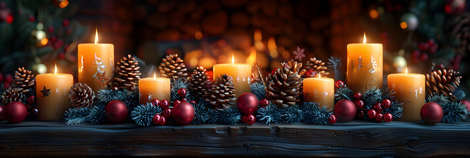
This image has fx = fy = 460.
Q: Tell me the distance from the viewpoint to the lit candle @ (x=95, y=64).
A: ~87.7 cm.
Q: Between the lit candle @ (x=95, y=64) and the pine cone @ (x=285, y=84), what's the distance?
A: ~36.2 cm.
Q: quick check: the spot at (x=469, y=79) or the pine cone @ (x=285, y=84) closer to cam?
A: The pine cone @ (x=285, y=84).
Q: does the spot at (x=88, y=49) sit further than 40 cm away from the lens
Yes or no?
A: Yes.
